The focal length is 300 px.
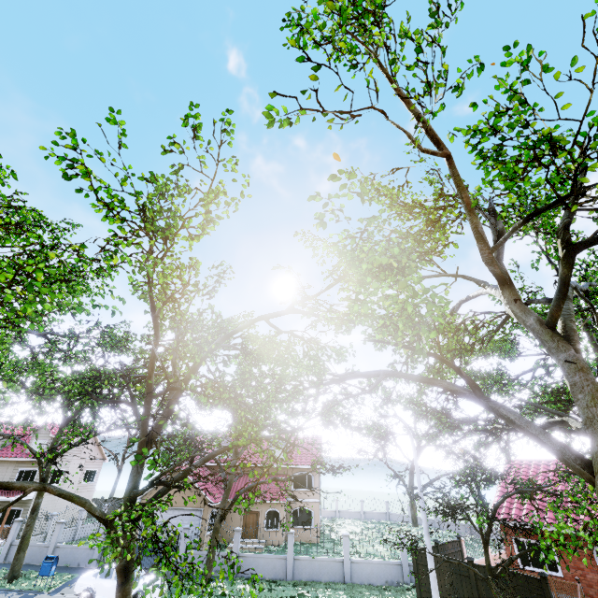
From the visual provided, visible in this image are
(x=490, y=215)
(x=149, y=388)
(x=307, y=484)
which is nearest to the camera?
(x=490, y=215)

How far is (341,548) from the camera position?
2556 centimetres

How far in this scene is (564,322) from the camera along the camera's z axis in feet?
19.0

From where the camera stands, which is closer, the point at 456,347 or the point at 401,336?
the point at 401,336

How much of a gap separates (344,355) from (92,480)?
37456 millimetres

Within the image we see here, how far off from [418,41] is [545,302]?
601cm

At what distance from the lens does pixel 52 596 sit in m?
16.1

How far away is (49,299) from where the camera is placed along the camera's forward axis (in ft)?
16.8

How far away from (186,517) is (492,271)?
29419 mm

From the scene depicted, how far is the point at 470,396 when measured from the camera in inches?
250

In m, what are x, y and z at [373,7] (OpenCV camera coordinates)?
(1.66, -6.52, 6.67)

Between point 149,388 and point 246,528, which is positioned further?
point 246,528

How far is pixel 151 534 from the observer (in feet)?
23.7

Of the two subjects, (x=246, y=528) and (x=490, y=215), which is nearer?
(x=490, y=215)

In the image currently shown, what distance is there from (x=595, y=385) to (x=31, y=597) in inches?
1037

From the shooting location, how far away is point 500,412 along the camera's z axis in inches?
226

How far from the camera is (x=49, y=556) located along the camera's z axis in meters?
17.5

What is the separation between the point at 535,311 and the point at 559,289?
378 inches

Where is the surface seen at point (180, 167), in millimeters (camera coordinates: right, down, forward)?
(-2741, -3044, 6934)

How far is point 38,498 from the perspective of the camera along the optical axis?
1986cm

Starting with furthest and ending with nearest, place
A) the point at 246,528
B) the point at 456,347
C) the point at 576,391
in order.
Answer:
the point at 246,528, the point at 456,347, the point at 576,391

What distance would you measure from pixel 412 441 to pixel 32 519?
79.9 ft

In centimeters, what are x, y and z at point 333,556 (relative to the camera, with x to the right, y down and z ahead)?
(269, 2034, 2362)
